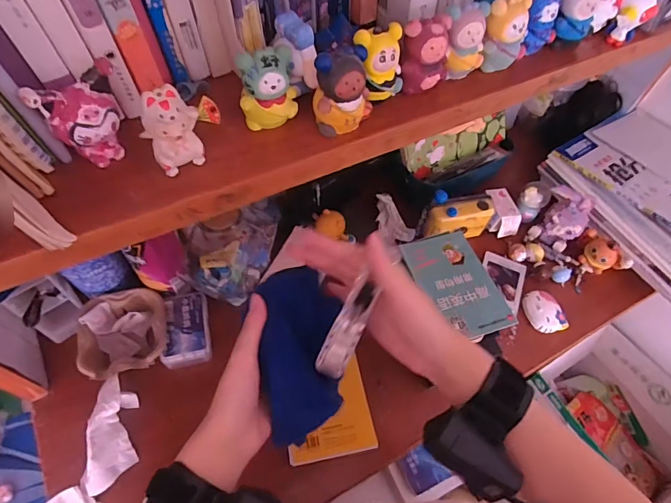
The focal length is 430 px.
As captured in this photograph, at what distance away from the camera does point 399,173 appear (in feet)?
2.298

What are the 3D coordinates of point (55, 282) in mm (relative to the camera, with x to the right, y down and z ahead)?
(-333, 37, 513)

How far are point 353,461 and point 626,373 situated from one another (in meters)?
0.852

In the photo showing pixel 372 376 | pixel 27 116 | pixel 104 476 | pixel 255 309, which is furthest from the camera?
pixel 372 376

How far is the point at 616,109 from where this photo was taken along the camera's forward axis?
0.783 metres

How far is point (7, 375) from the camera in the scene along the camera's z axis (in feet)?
1.565

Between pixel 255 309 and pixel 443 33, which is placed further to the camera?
pixel 255 309

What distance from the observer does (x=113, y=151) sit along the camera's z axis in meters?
0.280

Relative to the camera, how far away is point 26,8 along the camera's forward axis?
224mm

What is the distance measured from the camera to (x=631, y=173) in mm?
689

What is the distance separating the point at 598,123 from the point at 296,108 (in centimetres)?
70.3

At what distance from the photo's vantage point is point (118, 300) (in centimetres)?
56.7

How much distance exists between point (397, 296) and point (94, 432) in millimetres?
380

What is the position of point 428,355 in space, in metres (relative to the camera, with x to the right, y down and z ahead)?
(0.073, 0.081, 0.339)

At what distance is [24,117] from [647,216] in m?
0.753

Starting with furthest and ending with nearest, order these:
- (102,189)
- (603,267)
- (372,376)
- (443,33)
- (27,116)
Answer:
(603,267) > (372,376) > (443,33) > (102,189) > (27,116)

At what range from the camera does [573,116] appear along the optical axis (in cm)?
80.0

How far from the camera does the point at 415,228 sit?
702 millimetres

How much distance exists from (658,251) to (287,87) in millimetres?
630

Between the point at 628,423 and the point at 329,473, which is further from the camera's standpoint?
the point at 628,423

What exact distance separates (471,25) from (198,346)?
18.18 inches

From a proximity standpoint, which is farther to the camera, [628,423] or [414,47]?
[628,423]

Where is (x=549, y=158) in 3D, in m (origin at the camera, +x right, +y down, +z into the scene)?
(0.363, -0.157, 0.732)
